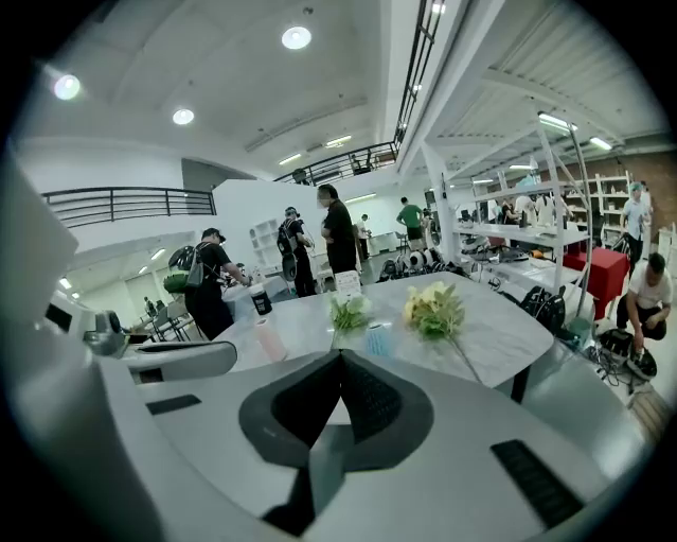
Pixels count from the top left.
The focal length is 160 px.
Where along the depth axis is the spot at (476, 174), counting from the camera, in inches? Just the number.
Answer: 72.4
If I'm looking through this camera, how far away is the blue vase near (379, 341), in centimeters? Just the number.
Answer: 26.3
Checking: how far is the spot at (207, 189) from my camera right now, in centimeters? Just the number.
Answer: 387.9
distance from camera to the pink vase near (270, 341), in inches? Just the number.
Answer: 15.6
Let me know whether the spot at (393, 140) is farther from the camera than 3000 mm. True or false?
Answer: True.
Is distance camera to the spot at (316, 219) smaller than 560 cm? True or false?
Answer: True.
